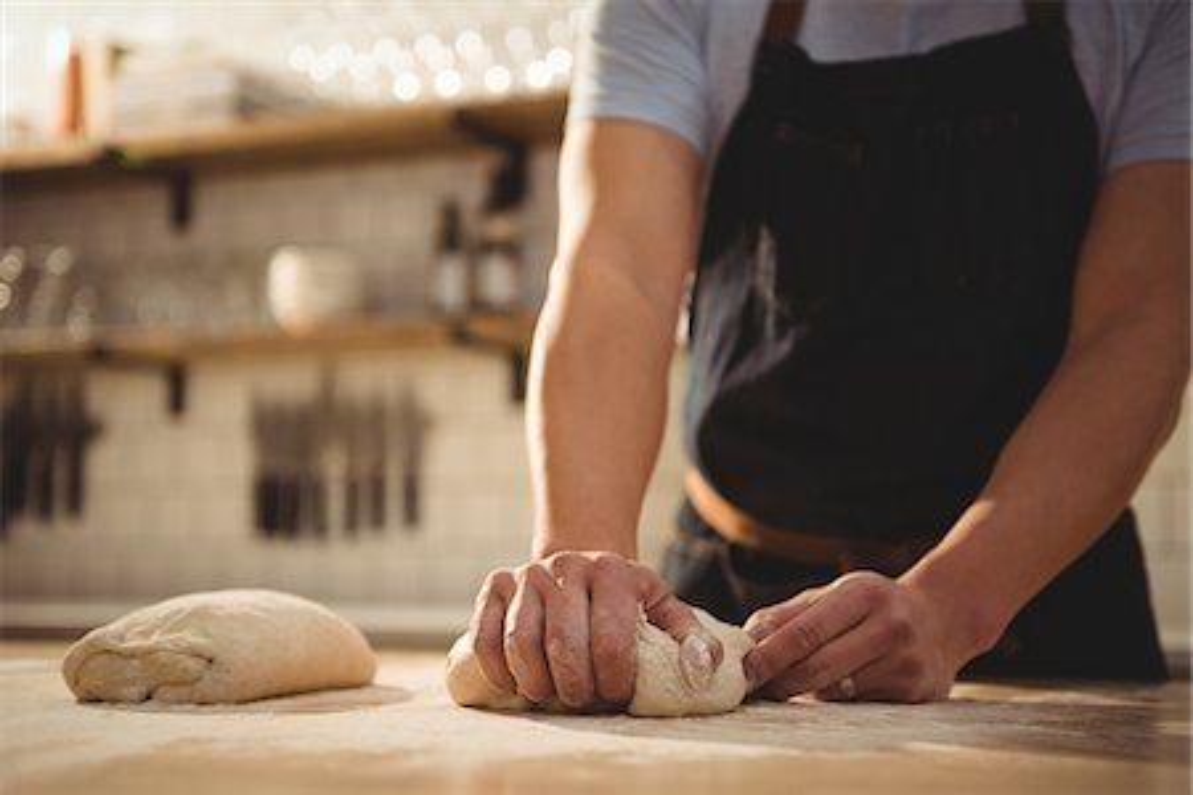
Operator: Distance of the raw dough @ <218, 650> from the lens?
Robot: Roughly 1.45 meters.
Operator: Need the closer of the spot at pixel <664, 139> and the white bowl to the camera.
Robot: The spot at pixel <664, 139>.
Operator: For this image, determine the depth of the spot at pixel <690, 19>.
Robot: Roughly 1.74 meters.
